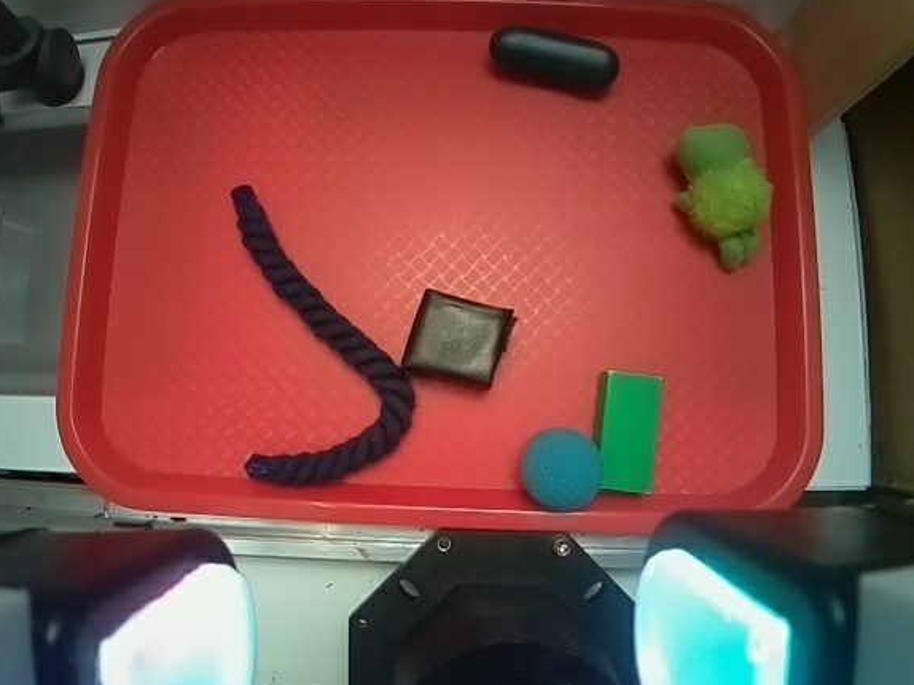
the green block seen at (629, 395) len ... 0.059 m.
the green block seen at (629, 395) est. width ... 0.032 m.
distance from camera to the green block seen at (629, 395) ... 0.267 m.
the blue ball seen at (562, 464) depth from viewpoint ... 0.249 m.
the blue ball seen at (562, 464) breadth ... 0.039 m.
